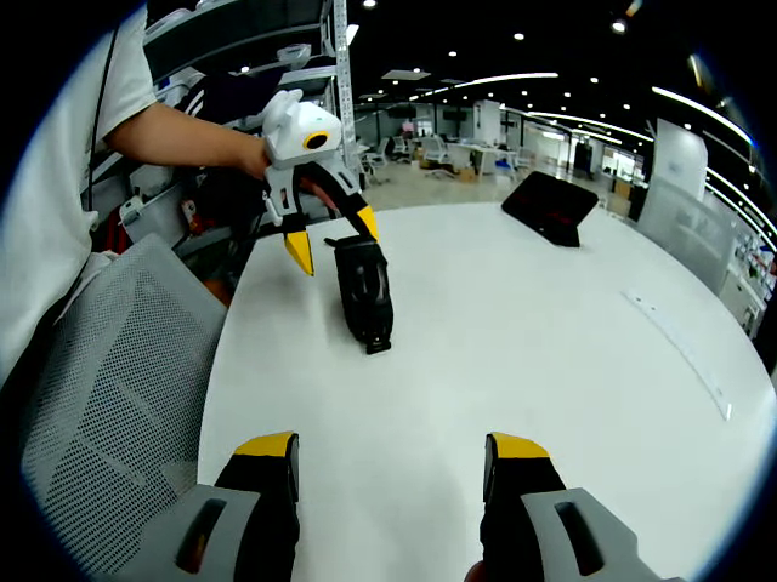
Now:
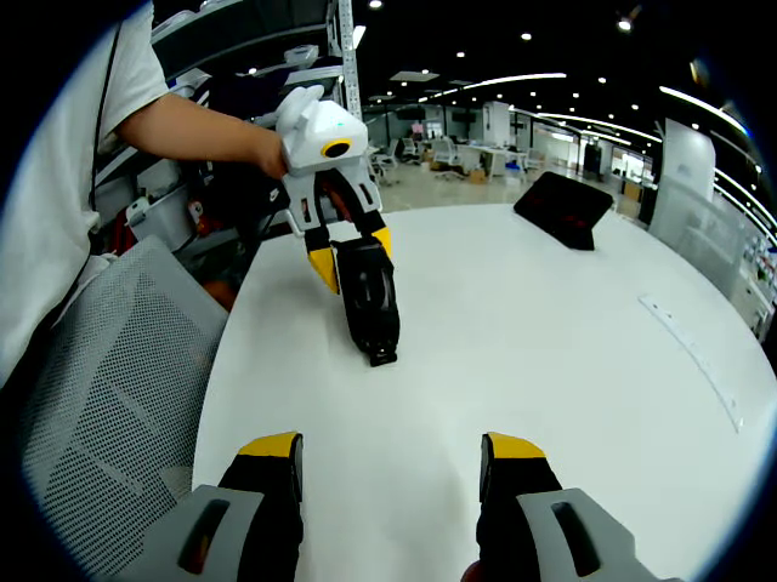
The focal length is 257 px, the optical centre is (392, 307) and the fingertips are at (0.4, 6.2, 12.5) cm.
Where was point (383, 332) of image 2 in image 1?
[378, 322]
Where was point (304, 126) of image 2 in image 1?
[288, 123]
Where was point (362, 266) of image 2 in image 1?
[359, 261]
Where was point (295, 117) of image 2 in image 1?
[280, 115]
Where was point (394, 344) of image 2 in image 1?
[388, 332]
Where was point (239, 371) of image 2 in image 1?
[239, 366]
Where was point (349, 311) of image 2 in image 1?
[345, 302]
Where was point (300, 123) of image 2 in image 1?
[284, 120]
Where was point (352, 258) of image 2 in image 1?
[349, 254]
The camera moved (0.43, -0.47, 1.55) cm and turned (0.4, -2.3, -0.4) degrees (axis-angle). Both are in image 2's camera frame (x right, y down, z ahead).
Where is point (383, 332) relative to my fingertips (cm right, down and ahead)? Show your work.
In image 1: (378, 322)
Lens distortion: small
Corrected for the turn = (378, 322) rotated by (-0.4, 2.3, 0.4) degrees = (388, 324)
Disparity in y = 324 - 332 = -8 px, too small to triangulate
Depth by eye ≈ 21.7 cm
Right of the camera = (x - centre x) · depth / focal length = (383 - 392) · 21.7 / 257 = -0.8 cm
Down from the camera = (y - centre y) · depth / focal length = (332 - 307) · 21.7 / 257 = 2.1 cm
From the fingertips = (right, down, depth) - fingertips = (-0.8, 2.1, 21.7) - (0.4, 6.2, 12.5) = (-1.2, -4.1, 9.2) cm
If I closed now, would that point be between the fingertips? no
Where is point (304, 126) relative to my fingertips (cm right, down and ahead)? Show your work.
In image 1: (288, 123)
Lens distortion: too large to triangulate
Depth by eye ≈ 16.9 cm
Right of the camera ≈ -7.5 cm
Down from the camera ≈ -15.3 cm
From the fingertips = (right, down, depth) - fingertips = (-7.5, -15.3, 16.9) - (0.4, 6.2, 12.5) = (-7.9, -21.5, 4.4) cm
If I closed now, would that point be between the fingertips? no
